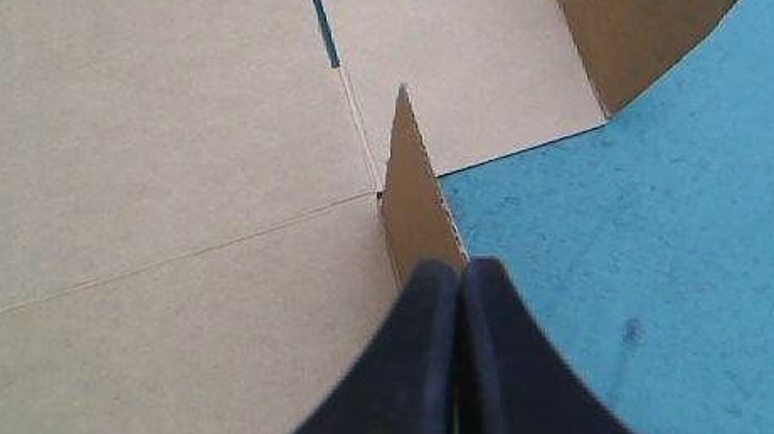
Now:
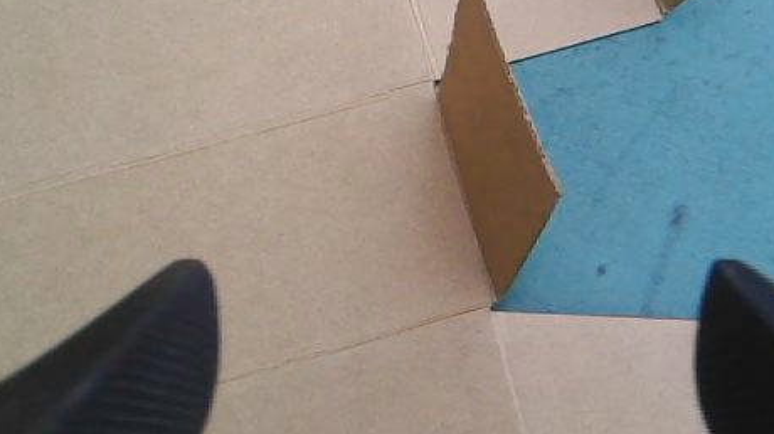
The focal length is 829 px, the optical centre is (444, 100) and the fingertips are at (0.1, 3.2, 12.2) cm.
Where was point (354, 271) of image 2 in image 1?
[292, 406]
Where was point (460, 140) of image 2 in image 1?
[401, 257]
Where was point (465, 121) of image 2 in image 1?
[403, 240]
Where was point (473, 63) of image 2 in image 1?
[408, 182]
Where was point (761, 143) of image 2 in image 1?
[712, 251]
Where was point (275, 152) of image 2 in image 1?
[210, 275]
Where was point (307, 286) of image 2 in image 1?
[242, 424]
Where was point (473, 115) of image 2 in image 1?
[410, 234]
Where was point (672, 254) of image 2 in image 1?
[627, 372]
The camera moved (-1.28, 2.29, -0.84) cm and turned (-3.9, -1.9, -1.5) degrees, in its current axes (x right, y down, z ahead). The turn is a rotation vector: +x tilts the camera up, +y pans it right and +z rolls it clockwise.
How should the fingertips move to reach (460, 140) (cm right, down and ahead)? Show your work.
Same point in image 1: (401, 257)
Lens distortion: small
With the camera's turn undone = (401, 257) rotated by (3.9, 1.9, 1.5) degrees = (426, 198)
Shift in y = 198 − 140 = 58 px
Pixels from centre = 198 − 100 = 98 px
Depth = (focal length × move down − pixels from centre × move ahead) / shift = (829 × 2.29 − 98 × (-0.84)) / 58 = (1898.41 − (-82.32)) / 58 = 1980.73 / 58 = 34.2 cm
Right of the camera = (x − centre x) × depth / focal length = (460 − 444) × 34.2 / 829 = 0.7 cm
Down from the camera = (y − centre y) × depth / focal length = (140 − 100) × 34.2 / 829 = 1.7 cm
From the fingertips = (right, down, depth) − fingertips = (0.7, 1.7, 34.2) − (0.1, 3.2, 12.2) = (0.6, -1.5, 22.0) cm
Is that point where the fingertips would close? no
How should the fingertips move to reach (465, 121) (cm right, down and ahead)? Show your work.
Same point in image 1: (403, 240)
Lens distortion: small
With the camera's turn undone = (403, 240) rotated by (3.9, 1.9, 1.5) degrees = (428, 182)
Shift in y = 182 − 121 = 61 px
Pixels from centre = 182 − 100 = 82 px
Depth = (focal length × move down − pixels from centre × move ahead) / shift = (829 × 2.29 − 82 × (-0.84)) / 61 = (1898.41 − (-68.88)) / 61 = 1967.29 / 61 = 32.3 cm
Right of the camera = (x − centre x) × depth / focal length = (465 − 444) × 32.3 / 829 = 0.8 cm
Down from the camera = (y − centre y) × depth / focal length = (121 − 100) × 32.3 / 829 = 0.8 cm
From the fingertips = (right, down, depth) − fingertips = (0.8, 0.8, 32.3) − (0.1, 3.2, 12.2) = (0.7, -2.4, 20.1) cm
Is that point where the fingertips would close? no
